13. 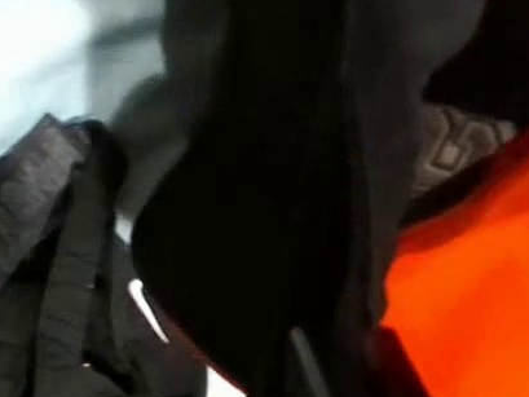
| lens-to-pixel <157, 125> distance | 38.0 centimetres. |
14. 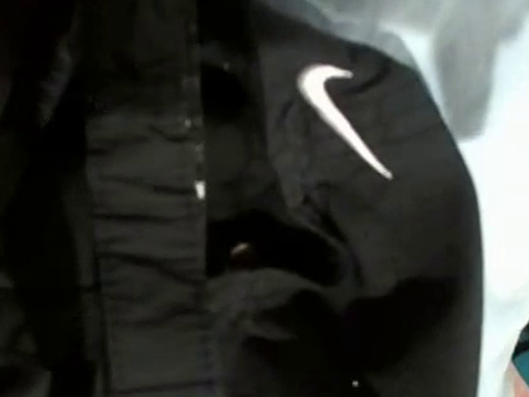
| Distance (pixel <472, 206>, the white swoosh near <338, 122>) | 3.3 centimetres. |
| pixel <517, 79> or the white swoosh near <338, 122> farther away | Pixel <517, 79>. |
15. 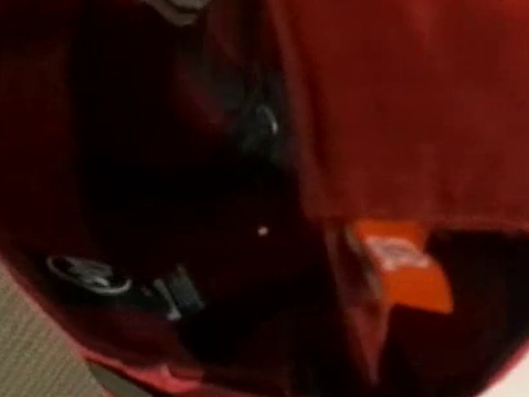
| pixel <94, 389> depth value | 203.0 centimetres. |
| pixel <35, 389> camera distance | 191.9 centimetres. |
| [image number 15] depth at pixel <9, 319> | 176.4 centimetres. |
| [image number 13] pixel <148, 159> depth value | 38.3 centimetres. |
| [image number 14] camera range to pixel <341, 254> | 20.2 centimetres. |
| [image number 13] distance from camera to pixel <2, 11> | 33.7 centimetres. |
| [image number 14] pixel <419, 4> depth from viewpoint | 20.0 centimetres. |
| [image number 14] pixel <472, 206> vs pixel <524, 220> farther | Pixel <524, 220>. |
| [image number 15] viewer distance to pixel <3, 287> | 171.0 centimetres. |
